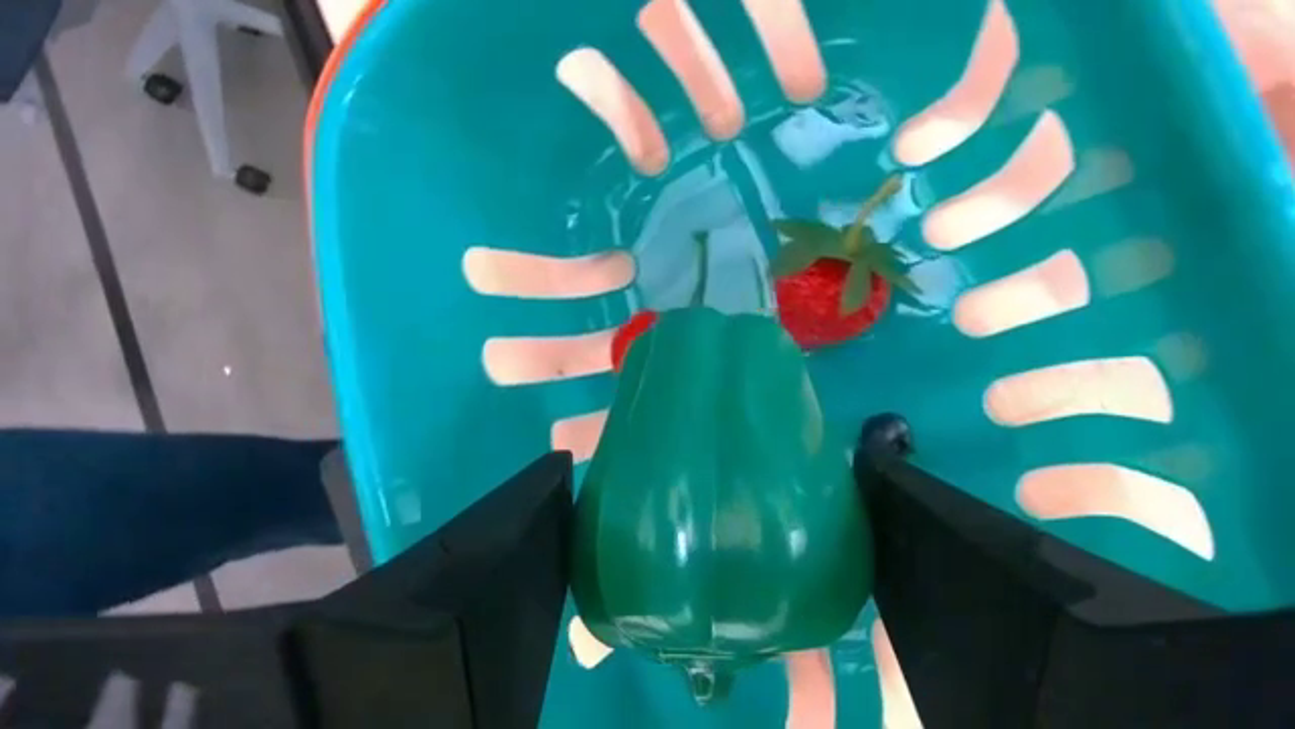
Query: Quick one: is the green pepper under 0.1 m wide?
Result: yep
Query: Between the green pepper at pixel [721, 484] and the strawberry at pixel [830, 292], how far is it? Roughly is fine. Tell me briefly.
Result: roughly 0.10 m
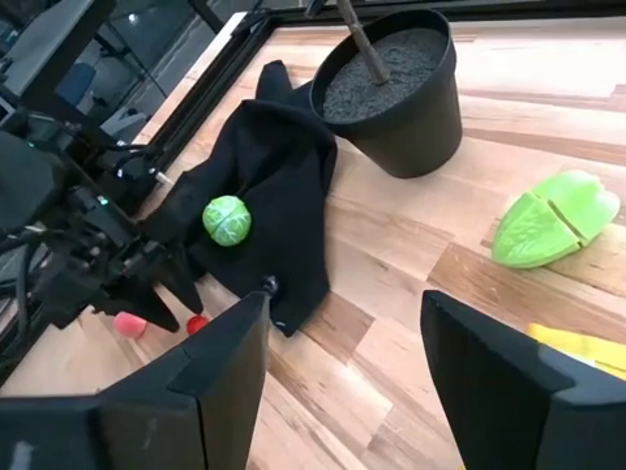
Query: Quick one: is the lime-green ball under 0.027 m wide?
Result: nope
